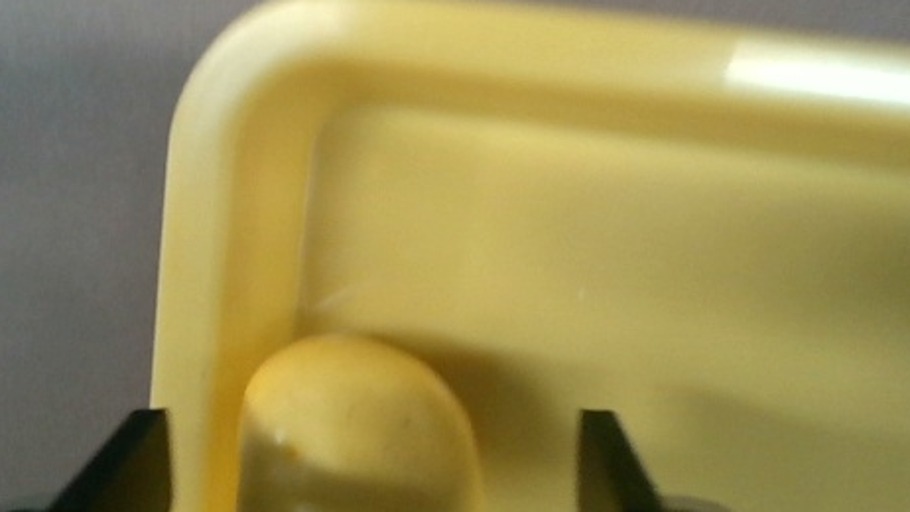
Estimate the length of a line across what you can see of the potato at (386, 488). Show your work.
True span: about 5.3 cm
Endpoints: (239, 488), (481, 488)
Span in pixels = 481 - 239 = 242 px
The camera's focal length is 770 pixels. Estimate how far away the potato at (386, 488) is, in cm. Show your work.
Distance = focal length * true span / span in pixels = 770 * 5.3 / 242 = 16.9 cm
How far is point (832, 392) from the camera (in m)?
0.18
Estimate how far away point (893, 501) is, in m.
0.18
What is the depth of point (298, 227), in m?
0.20
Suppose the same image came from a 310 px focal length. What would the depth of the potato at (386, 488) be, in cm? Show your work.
Distance = focal length * true span / span in pixels = 310 * 5.3 / 242 = 6.8 cm
